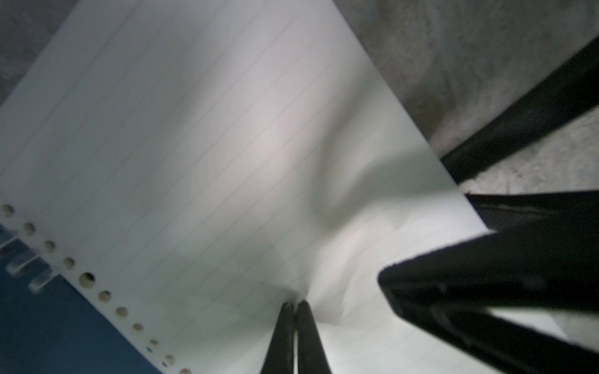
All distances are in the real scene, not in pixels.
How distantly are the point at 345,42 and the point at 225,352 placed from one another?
12.5 centimetres

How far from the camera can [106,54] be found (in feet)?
0.23

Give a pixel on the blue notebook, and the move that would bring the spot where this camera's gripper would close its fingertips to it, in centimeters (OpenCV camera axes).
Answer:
(49,324), offset (-10.2, 0.1, -0.9)

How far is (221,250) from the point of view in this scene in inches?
3.28

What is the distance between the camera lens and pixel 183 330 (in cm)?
9.0

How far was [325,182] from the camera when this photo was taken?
78 mm

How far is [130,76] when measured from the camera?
70 millimetres

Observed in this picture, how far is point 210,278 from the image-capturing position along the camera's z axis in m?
0.09

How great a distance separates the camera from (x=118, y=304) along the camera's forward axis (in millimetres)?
87

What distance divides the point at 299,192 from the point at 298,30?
50 millimetres

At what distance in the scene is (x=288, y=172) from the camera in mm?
77

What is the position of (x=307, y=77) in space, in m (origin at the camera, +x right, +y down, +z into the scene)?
(0.004, -0.035, 0.070)

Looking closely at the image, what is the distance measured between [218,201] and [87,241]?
5.4cm

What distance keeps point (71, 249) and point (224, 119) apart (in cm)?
7.8

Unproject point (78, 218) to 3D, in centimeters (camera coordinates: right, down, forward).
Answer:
(-8.3, 1.0, 8.0)

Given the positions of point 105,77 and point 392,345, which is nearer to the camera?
point 105,77

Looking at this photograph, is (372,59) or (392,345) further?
(392,345)
